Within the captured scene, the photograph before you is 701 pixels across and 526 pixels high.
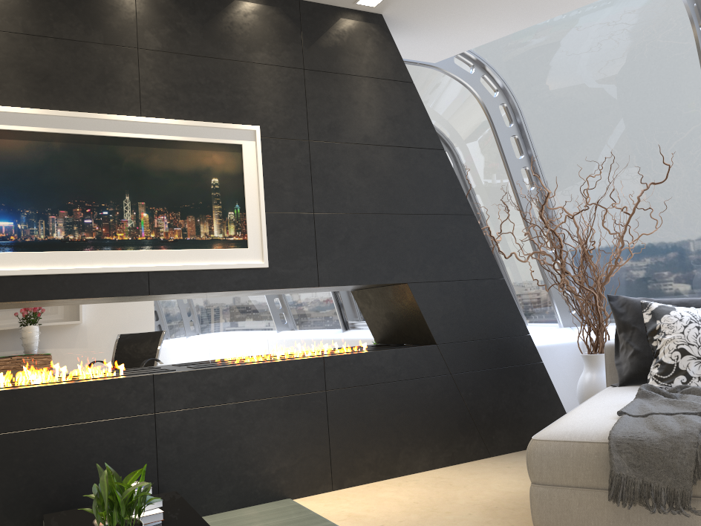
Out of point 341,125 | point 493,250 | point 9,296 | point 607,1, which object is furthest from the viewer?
point 493,250

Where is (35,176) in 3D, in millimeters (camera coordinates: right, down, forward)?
(-1518, -416, 3150)

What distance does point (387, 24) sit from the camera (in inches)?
173

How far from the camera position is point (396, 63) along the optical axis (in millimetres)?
4256

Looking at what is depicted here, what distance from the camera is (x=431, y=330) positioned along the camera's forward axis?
4177mm

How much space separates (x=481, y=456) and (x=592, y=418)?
1442mm

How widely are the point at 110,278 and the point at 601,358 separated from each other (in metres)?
3.44

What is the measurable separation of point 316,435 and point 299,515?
1.74ft

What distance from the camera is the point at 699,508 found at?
8.03 ft

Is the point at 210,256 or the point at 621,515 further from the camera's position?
the point at 210,256

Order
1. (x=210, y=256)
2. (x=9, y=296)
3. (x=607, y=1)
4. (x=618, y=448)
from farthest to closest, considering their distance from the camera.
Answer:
1. (x=607, y=1)
2. (x=210, y=256)
3. (x=9, y=296)
4. (x=618, y=448)

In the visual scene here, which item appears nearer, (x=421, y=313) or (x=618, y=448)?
(x=618, y=448)

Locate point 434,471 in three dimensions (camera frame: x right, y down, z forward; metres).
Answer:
(0.51, 1.27, 4.04)

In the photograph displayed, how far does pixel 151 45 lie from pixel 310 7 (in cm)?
103

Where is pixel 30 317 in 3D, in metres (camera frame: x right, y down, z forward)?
(-1.67, 0.29, 3.42)

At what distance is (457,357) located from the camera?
425 cm

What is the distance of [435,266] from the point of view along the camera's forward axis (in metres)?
4.24

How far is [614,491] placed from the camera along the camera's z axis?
252 cm

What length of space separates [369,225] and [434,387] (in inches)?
43.1

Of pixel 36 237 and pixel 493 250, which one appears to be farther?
pixel 493 250

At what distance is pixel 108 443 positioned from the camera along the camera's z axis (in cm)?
319

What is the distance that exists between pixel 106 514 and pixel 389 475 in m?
2.10

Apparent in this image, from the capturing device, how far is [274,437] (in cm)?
360
